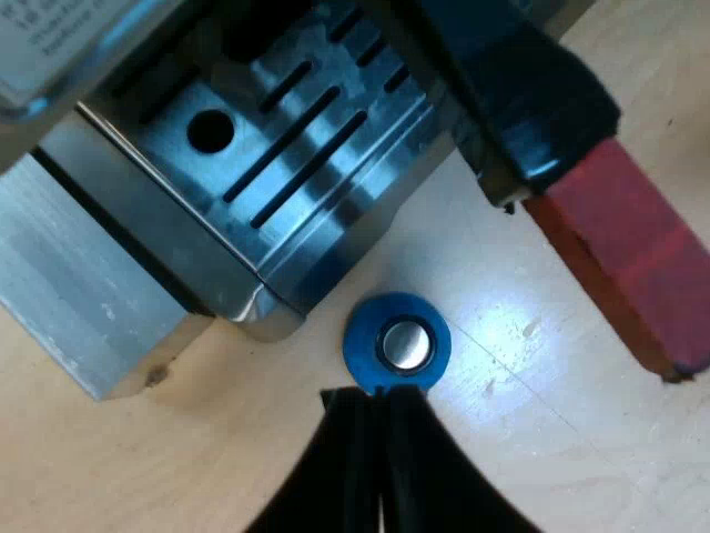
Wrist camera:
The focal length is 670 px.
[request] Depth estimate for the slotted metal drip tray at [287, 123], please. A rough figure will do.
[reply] 0.28 metres
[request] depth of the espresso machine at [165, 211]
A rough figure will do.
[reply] 0.27 metres
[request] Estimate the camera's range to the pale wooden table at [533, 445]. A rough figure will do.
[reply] 0.32 metres
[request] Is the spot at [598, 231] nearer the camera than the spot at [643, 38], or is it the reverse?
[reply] the spot at [598, 231]
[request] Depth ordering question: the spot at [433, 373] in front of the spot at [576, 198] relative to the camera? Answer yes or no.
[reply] no
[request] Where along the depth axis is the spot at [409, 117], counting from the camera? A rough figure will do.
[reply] 0.28 metres
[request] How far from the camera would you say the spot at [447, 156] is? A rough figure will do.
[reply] 0.31 metres
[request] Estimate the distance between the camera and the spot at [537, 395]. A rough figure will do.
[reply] 0.32 metres
